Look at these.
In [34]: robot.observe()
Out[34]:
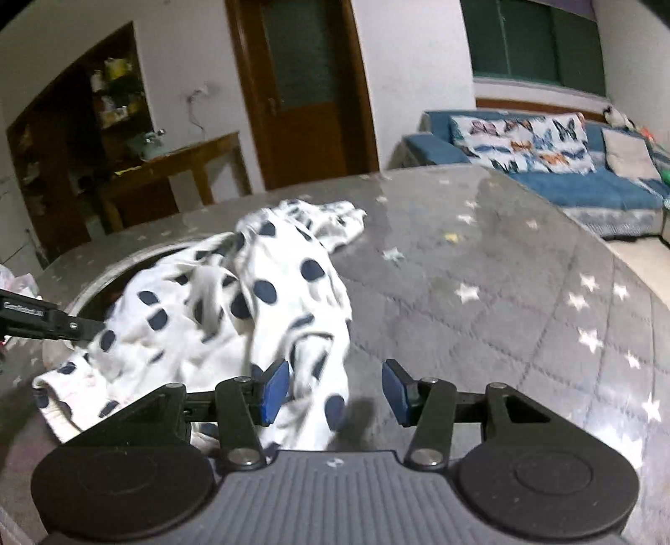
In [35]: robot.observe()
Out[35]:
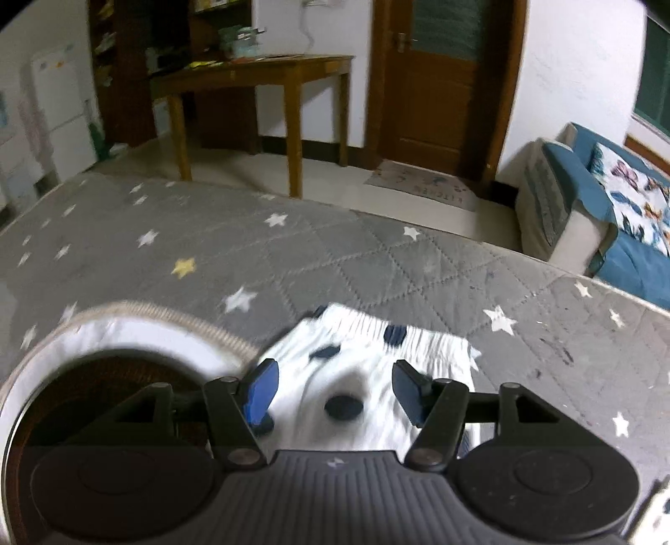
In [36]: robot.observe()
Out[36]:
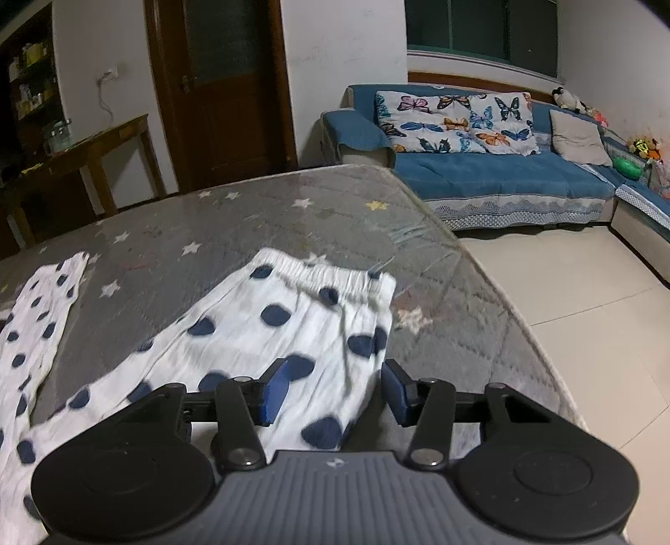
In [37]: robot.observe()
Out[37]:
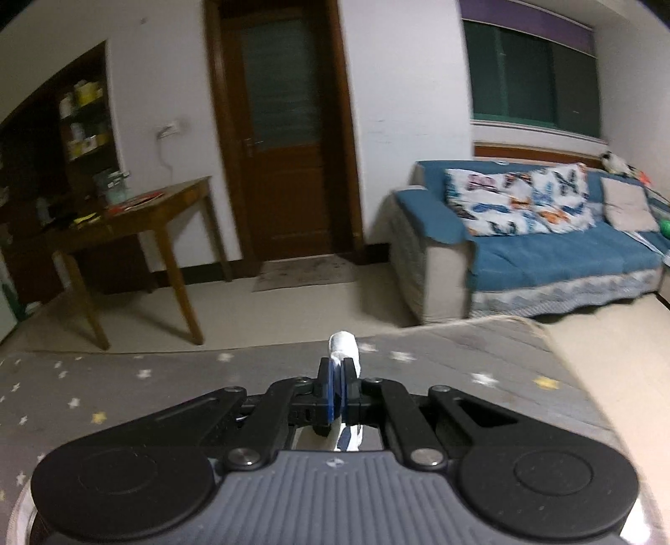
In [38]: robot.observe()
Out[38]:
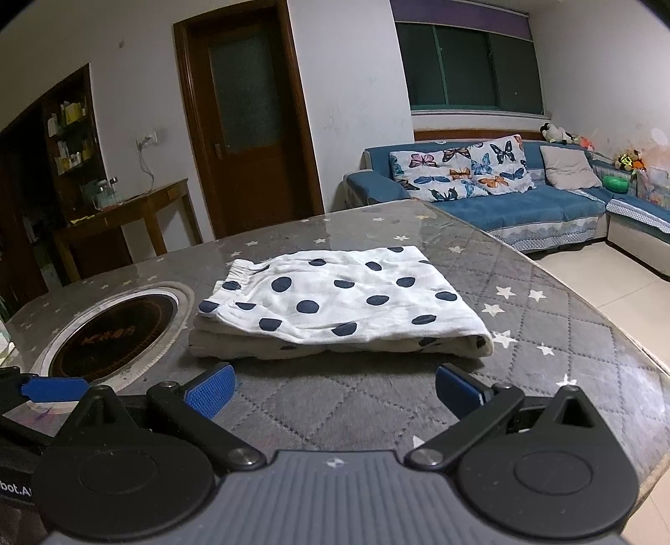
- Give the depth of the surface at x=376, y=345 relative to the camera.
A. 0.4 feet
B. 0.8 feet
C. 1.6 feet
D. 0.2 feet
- B. 0.8 feet
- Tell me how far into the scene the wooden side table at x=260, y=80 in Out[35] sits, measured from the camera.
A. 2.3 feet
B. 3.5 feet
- B. 3.5 feet
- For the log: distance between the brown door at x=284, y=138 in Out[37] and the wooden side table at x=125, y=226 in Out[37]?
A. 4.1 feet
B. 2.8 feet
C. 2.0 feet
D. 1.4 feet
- A. 4.1 feet
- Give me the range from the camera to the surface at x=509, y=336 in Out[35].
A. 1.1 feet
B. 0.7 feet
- B. 0.7 feet
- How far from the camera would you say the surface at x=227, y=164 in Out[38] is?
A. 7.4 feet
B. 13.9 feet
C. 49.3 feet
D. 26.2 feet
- A. 7.4 feet
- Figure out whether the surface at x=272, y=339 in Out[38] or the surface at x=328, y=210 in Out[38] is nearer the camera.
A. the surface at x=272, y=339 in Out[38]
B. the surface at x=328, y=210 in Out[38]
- A. the surface at x=272, y=339 in Out[38]
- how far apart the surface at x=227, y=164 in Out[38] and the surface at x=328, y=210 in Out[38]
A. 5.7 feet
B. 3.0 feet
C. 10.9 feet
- B. 3.0 feet
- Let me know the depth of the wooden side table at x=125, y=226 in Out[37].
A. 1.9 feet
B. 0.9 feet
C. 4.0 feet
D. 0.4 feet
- C. 4.0 feet
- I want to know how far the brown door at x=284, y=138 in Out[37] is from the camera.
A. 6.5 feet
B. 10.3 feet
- A. 6.5 feet
